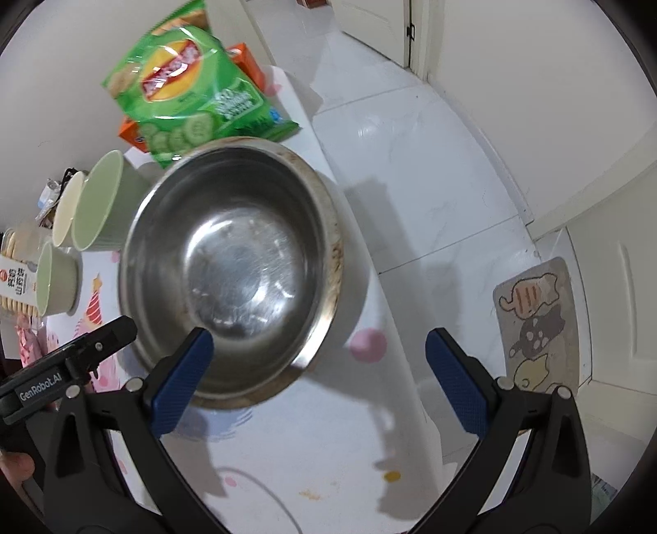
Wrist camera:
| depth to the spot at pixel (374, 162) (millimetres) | 935 |
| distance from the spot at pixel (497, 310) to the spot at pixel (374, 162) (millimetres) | 730 |
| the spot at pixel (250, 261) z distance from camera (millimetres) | 187 |
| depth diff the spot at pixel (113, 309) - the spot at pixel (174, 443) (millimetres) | 47 |
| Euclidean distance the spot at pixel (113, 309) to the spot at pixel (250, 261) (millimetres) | 199 |
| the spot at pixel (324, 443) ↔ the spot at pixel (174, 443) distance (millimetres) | 161 |
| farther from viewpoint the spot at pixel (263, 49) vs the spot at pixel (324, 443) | spot at pixel (263, 49) |
